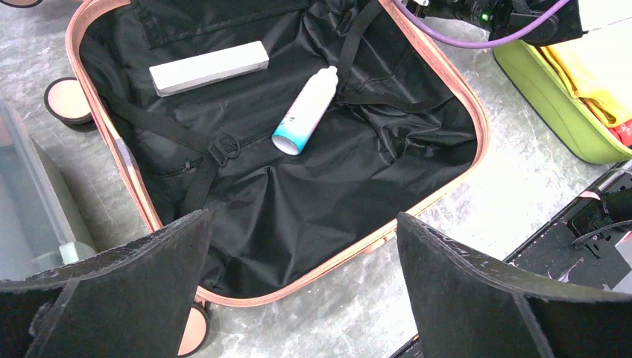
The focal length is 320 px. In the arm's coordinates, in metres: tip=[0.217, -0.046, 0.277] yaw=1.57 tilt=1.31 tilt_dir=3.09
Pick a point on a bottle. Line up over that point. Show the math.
Bottle: pixel (295, 130)
Going straight down, the gripper lands at: (269, 276)
Offset right in the image: about 0.021 m
Offset up in the image: about 0.189 m
Image right, in the arm's axes = (cos(yaw), sin(yaw)) = (cos(1.57), sin(1.57)) = (0.001, 1.000)
Image up, in the arm's axes = (-sin(yaw), cos(yaw)) = (-1.000, 0.001)
Move = offset right * image right + offset up * image up = 0.021 * (0.001, 1.000) + 0.189 * (-1.000, 0.001) = (-0.189, 0.021) m
New position = tip + move = (0.217, -0.046) + (-0.189, 0.021) = (0.028, -0.025) m
Length of the move = sqrt((-0.189)^2 + 0.021^2) = 0.190 m
Lined up to begin with (within 0.02 m)? 0.190 >= 0.02, so no
